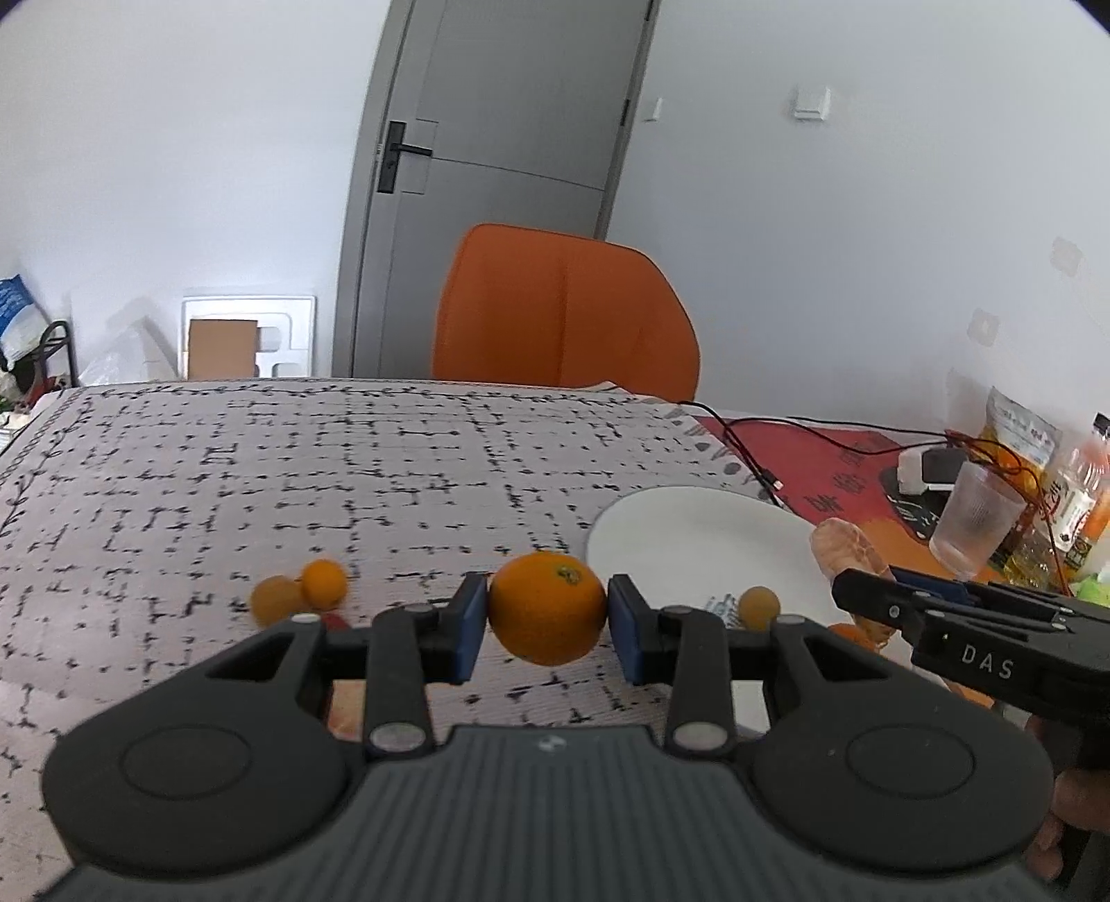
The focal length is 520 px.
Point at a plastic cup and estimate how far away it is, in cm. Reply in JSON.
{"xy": [984, 505], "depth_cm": 37.5}
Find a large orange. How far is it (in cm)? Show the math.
Position in the image: (545, 596)
Edges: (547, 551), (547, 665)
Size in the image = 665 − 551 = 114 px
Actual size ≈ 3.2 cm
Distance from the camera = focal length × actual size ÷ size in the image = 520 × 3.2 ÷ 114 = 14.6 cm
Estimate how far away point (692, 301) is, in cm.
130.7
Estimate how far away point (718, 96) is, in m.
1.109
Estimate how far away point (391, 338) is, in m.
1.631
